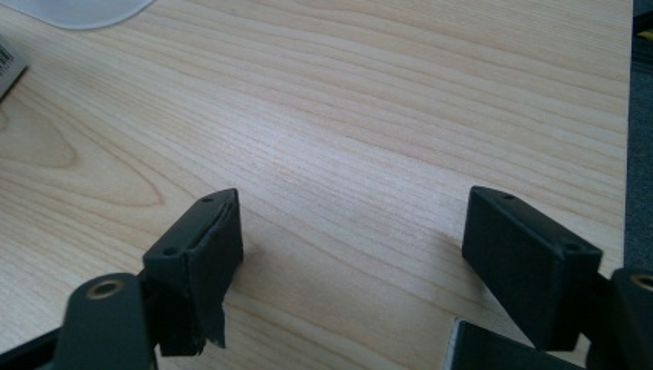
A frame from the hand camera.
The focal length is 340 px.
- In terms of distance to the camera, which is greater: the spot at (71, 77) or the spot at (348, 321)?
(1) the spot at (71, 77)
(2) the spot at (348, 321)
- 1
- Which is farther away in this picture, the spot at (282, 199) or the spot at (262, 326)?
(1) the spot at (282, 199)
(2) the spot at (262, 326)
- 1
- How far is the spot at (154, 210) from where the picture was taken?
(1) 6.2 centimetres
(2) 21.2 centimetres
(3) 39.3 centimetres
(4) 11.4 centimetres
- 4
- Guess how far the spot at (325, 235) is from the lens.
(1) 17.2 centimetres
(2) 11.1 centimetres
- 2
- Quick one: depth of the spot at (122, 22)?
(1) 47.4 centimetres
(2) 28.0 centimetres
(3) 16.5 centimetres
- 3
